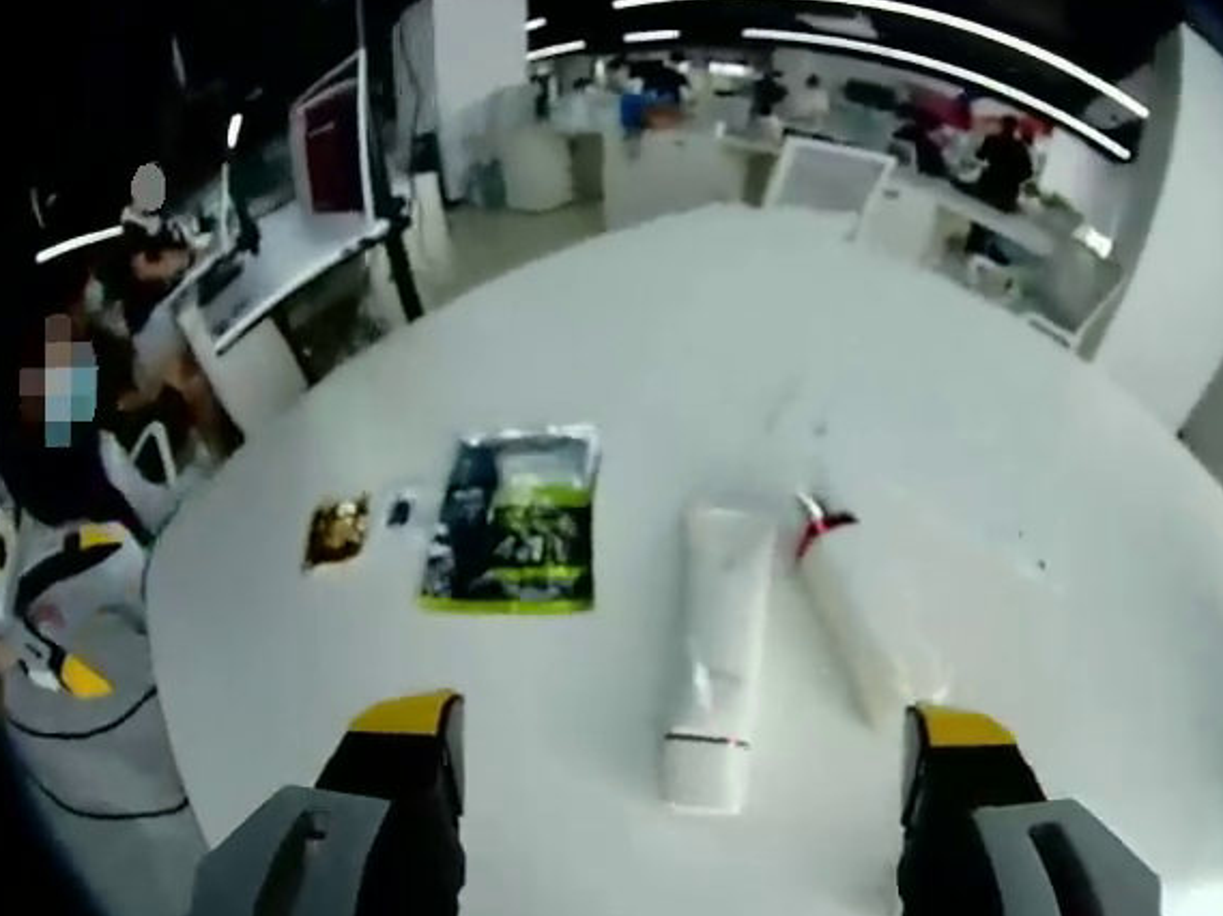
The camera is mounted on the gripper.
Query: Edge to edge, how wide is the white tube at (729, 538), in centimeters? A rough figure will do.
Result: 4 cm
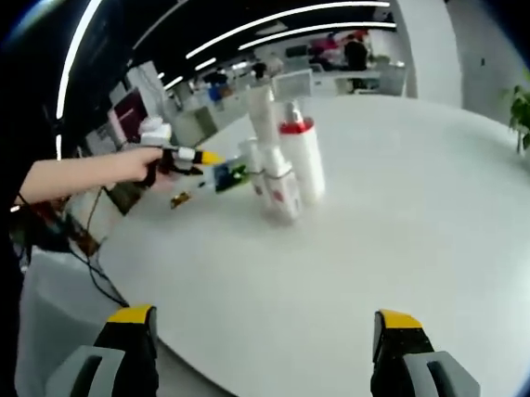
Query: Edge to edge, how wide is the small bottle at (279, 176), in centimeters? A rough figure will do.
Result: 4 cm
